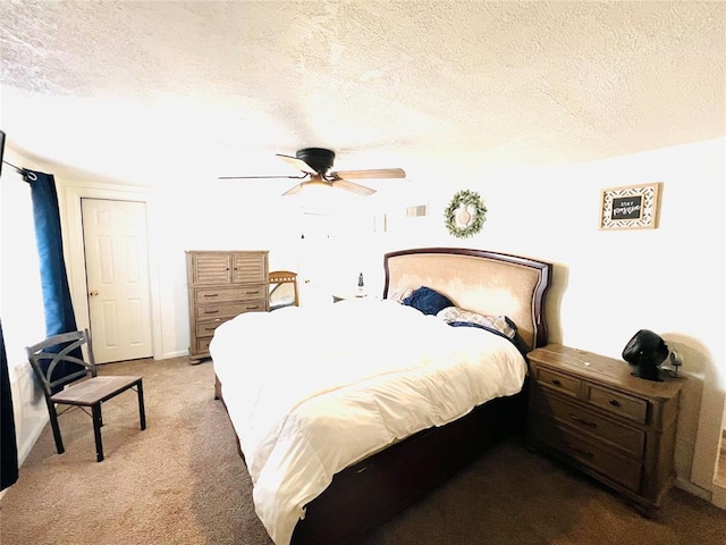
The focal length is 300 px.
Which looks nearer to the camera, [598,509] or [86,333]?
[598,509]

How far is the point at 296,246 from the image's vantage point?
5.16 meters

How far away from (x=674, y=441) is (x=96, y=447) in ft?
13.2

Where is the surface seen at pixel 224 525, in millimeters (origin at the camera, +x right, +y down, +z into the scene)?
(-792, 1438, 1736)

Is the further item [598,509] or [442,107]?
[598,509]

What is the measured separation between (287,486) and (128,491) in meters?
1.44

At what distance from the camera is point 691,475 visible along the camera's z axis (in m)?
2.02

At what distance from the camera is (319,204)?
15.6 ft

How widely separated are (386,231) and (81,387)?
3591mm

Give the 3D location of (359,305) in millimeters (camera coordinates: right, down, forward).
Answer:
(-47, 392, 3574)

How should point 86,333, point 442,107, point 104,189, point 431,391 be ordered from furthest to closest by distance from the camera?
point 104,189, point 86,333, point 431,391, point 442,107

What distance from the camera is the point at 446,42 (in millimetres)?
1044

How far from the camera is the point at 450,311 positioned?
10.2 ft

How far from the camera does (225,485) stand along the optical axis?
6.65 ft

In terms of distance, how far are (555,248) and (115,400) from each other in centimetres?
452

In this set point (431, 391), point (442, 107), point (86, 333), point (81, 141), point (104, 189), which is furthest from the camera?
point (104, 189)

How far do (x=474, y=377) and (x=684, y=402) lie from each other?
1.40m

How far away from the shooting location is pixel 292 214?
5094 millimetres

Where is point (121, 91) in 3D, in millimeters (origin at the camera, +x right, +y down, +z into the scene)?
(-1110, -833, 1403)

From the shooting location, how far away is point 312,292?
18.3ft

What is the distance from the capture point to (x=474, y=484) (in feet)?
6.83

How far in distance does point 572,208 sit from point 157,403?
14.0 ft

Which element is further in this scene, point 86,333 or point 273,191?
point 273,191
